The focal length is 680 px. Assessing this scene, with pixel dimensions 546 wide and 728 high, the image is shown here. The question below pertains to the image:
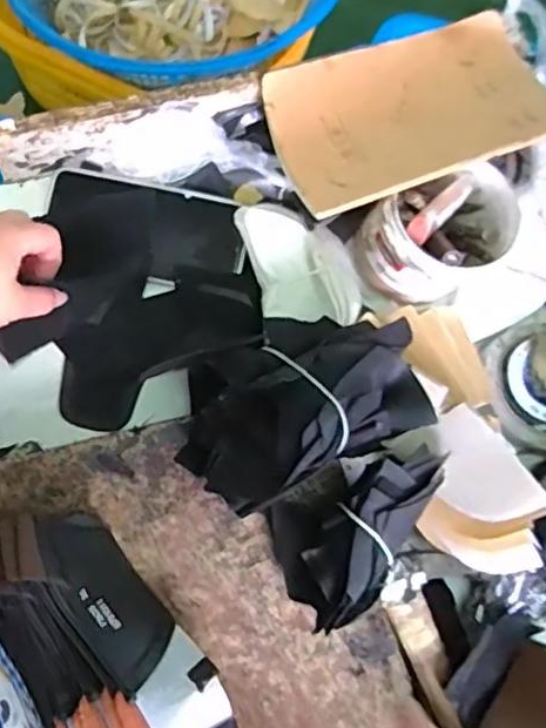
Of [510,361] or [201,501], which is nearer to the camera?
[201,501]

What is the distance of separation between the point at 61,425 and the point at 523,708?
1.253ft

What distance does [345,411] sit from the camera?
1.537 ft

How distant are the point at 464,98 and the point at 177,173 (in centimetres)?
22.5

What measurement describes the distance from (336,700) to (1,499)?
0.266m

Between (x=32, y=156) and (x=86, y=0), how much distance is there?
675 millimetres

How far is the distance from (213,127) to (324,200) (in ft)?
0.392

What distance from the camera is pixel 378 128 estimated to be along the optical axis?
0.522 meters

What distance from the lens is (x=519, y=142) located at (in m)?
0.491

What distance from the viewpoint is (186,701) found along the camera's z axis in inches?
17.09

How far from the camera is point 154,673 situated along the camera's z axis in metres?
0.438

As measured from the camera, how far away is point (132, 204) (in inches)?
20.99

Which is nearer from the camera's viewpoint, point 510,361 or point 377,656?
point 377,656

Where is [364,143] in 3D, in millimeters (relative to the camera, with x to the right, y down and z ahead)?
(65, -166, 518)

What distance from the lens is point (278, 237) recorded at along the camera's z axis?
0.545 metres

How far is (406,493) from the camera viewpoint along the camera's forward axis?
478 mm

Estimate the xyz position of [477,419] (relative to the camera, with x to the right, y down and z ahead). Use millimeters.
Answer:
(136, 35, 518)

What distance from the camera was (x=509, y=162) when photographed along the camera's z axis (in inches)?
23.92

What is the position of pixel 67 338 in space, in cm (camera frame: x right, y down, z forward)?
(-16.7, -2.1, 52.9)

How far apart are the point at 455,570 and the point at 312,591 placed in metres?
0.110
